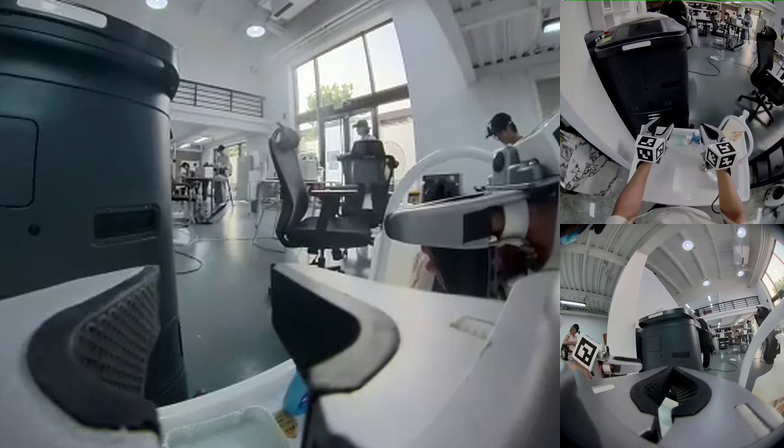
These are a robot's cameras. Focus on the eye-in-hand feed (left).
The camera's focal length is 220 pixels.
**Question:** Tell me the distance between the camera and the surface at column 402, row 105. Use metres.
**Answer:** 3.92 meters.

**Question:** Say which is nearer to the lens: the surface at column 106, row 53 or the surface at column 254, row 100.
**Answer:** The surface at column 106, row 53.

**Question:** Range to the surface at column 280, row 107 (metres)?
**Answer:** 5.96 meters.

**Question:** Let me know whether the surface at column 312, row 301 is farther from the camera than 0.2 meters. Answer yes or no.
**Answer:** No.

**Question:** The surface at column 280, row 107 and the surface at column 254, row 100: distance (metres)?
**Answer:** 0.86 meters.

